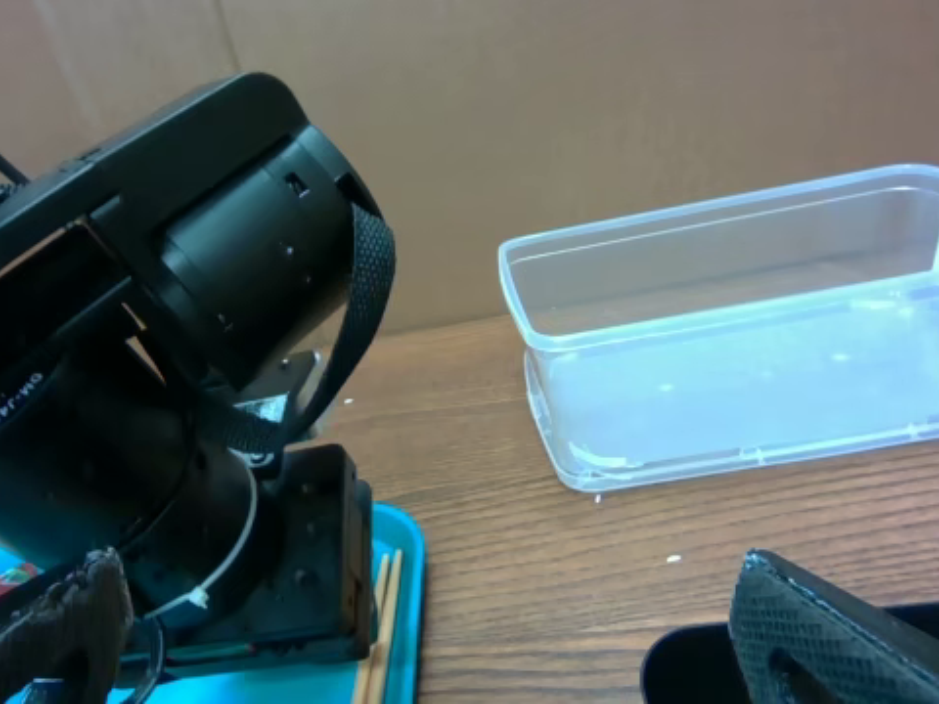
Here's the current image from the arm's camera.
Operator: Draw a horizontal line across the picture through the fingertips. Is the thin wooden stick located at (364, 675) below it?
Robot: yes
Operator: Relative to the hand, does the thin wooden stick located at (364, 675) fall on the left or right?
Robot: left
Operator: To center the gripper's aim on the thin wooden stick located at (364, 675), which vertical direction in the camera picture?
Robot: down
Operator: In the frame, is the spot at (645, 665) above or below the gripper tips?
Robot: below
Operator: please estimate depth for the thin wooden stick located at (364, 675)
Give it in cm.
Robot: 28.6 centimetres
